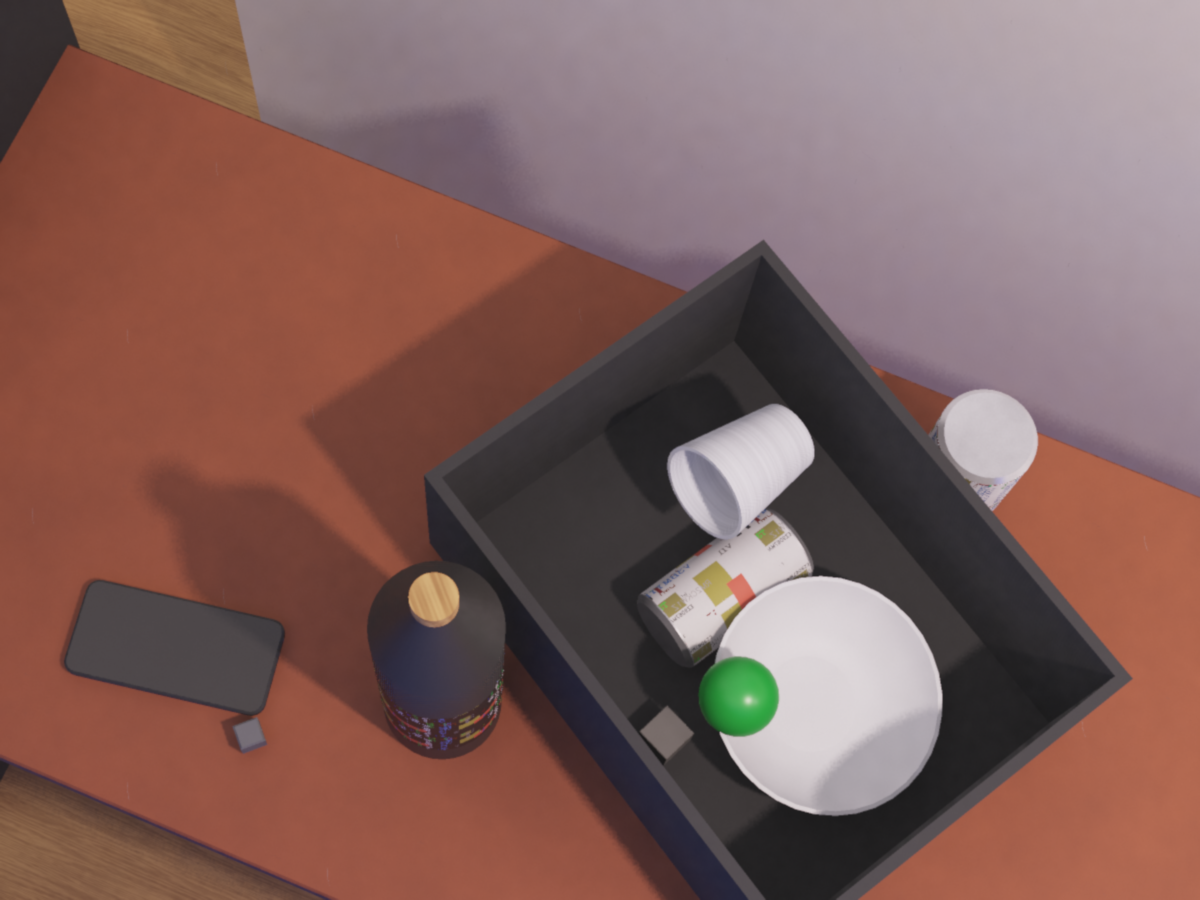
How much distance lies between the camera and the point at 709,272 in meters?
2.22

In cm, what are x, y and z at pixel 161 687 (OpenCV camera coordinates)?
(-32.3, 17.5, 149.2)

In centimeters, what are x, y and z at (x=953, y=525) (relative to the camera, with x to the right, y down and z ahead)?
(25.3, 5.4, 145.2)

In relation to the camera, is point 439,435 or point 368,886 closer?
point 368,886

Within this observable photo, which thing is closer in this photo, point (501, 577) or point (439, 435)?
point (501, 577)

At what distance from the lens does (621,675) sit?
4.986 ft

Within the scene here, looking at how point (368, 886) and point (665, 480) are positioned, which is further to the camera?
point (665, 480)

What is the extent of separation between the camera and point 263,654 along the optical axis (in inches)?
59.22

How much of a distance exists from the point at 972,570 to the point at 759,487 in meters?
0.17

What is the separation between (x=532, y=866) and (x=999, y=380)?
93.1cm

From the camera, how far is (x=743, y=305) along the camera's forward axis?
153.8 cm

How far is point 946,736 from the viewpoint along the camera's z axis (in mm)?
1519

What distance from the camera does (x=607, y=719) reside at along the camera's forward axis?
1.35m

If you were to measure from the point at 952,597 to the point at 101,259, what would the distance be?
0.72 meters

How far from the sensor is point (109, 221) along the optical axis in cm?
161.6

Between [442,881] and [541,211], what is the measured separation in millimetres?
972

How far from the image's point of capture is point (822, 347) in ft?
4.79
